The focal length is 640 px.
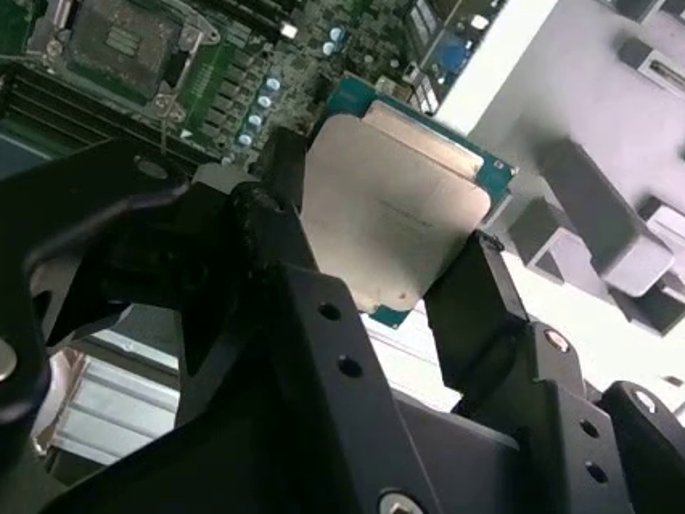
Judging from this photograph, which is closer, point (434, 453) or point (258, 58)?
point (434, 453)

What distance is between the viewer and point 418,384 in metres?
0.545

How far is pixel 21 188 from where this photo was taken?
8.4 centimetres

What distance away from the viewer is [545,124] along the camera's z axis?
1.377 feet

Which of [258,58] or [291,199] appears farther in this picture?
[258,58]

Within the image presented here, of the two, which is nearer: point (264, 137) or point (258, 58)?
point (258, 58)

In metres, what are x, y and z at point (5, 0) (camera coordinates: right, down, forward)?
(-0.201, -0.153, 0.371)

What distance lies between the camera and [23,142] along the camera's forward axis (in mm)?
415

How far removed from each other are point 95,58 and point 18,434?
0.374 meters

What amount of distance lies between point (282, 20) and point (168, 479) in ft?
1.138

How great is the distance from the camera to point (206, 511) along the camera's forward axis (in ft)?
0.205

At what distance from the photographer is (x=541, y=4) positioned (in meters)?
0.228

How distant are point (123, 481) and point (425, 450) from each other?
3.8 cm

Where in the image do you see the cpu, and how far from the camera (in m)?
(396,212), 0.144 m

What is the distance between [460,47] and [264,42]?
156 mm

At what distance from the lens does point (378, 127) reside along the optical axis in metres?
0.135

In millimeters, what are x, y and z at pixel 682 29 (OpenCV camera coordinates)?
(209, -140, 387)

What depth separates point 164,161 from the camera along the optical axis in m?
0.107
